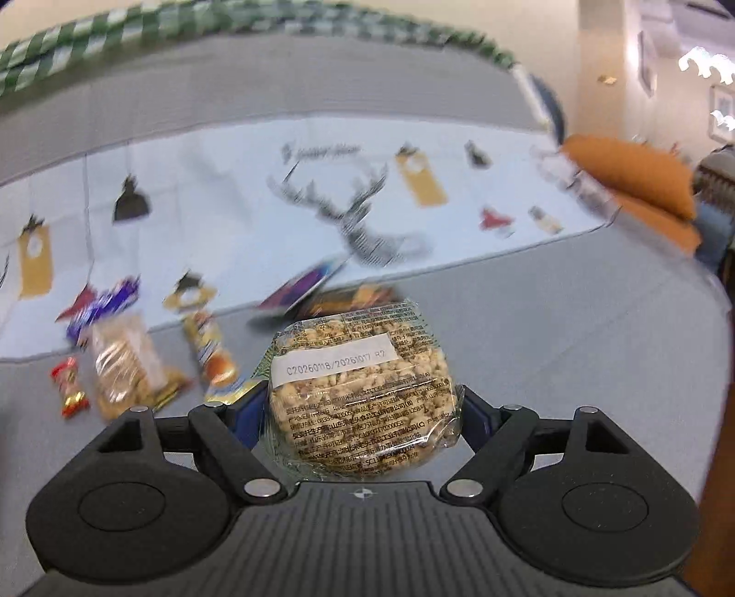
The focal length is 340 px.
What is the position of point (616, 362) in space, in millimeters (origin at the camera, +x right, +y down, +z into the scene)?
(247, 54, 270)

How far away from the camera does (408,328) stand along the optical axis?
13.4 centimetres

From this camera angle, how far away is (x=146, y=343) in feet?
0.704

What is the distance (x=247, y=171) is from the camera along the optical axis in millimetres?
433

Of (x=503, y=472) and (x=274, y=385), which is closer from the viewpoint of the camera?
(x=503, y=472)

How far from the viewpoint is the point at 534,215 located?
0.589 m

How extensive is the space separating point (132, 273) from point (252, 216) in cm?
17.3

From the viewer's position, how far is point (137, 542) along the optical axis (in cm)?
3.5

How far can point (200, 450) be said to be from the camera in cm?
7.6

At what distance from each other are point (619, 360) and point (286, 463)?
327 mm

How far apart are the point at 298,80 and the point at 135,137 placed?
27.1cm

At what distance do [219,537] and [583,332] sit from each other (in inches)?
14.73

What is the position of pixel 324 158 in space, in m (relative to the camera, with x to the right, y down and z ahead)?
(-0.061, -0.224, 0.482)

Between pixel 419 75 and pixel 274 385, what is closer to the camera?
pixel 274 385

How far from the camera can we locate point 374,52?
52.5 centimetres

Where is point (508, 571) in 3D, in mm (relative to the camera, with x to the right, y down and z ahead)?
(21, 38, 35)

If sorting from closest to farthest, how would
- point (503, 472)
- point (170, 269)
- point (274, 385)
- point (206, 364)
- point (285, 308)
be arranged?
1. point (503, 472)
2. point (274, 385)
3. point (206, 364)
4. point (285, 308)
5. point (170, 269)

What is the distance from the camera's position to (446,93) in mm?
610

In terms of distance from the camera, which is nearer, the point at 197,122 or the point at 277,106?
the point at 197,122

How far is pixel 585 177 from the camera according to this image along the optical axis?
0.682m

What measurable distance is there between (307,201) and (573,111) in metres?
1.689

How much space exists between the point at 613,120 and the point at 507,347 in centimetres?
264.3

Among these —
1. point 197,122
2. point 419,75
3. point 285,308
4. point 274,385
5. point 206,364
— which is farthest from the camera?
point 419,75
